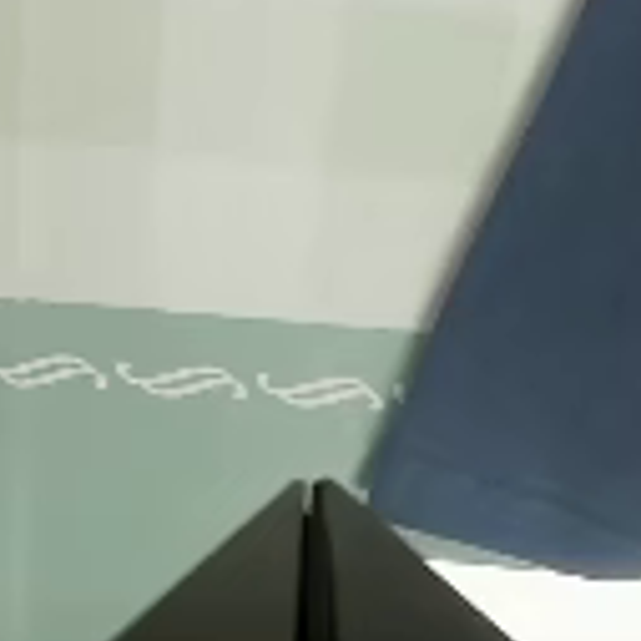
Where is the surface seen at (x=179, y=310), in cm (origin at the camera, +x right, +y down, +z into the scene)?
(-3.7, -0.3, 30.2)

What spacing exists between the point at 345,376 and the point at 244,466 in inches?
1.55

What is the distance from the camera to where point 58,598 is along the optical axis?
0.338m

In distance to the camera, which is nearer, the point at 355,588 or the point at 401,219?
the point at 355,588

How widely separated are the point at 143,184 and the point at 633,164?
124mm

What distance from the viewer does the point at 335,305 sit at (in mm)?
305

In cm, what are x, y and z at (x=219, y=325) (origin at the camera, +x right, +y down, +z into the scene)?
(-2.7, 0.1, 30.5)

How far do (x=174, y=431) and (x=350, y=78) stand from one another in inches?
4.25

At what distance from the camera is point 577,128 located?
28.9cm

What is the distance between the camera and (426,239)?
30.0cm

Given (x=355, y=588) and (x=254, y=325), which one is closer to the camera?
(x=355, y=588)

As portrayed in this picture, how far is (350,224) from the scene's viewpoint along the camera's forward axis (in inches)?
11.67

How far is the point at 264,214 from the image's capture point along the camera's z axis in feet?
0.960

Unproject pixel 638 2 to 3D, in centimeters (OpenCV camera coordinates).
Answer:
(7.6, -7.6, 27.7)

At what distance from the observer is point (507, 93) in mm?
285

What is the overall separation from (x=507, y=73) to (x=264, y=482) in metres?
0.131

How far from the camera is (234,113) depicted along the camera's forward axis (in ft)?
0.921

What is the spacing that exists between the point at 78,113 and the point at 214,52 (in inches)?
1.42

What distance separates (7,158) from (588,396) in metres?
0.168

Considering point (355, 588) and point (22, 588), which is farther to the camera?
point (22, 588)

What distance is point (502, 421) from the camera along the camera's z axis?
0.325 meters
